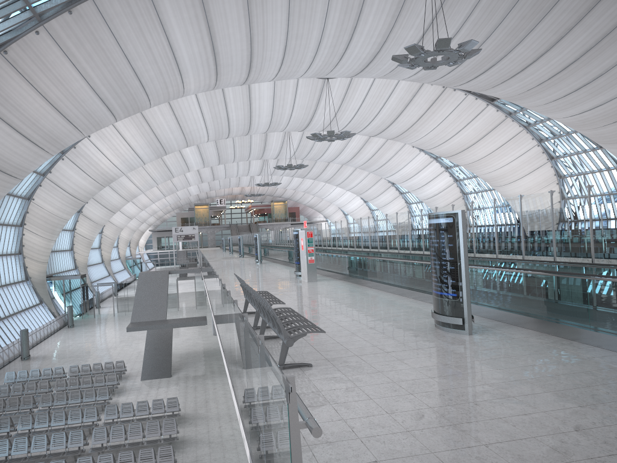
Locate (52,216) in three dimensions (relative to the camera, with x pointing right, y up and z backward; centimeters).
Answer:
(-2128, 128, -4436)

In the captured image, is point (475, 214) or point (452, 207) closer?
point (475, 214)

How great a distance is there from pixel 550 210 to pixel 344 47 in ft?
75.2

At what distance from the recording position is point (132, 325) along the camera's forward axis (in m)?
24.9

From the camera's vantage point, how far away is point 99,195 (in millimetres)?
60482

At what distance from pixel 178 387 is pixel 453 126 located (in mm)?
36214

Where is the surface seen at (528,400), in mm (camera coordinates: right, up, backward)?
(2031, -1558, -4942)

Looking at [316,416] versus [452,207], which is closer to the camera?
[316,416]

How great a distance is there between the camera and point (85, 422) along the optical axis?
19.0 meters

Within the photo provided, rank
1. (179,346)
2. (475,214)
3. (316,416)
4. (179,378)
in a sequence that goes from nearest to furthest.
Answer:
(316,416), (475,214), (179,378), (179,346)

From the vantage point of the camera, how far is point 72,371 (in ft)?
85.6

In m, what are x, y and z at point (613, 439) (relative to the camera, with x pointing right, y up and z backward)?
(2.25, -1.54, -3.95)

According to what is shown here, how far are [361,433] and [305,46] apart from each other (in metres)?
27.9

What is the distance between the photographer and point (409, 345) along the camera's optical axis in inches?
296

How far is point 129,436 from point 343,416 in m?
14.5

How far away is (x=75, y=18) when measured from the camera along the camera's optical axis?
2308 centimetres

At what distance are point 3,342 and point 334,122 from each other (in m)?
32.2

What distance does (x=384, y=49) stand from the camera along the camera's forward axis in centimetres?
3107

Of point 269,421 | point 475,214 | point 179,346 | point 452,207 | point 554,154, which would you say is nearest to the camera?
point 269,421

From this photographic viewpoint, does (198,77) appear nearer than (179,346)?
Yes

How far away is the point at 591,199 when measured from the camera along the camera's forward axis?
8.97 metres

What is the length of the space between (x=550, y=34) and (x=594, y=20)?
2244mm

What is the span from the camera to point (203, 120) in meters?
45.0
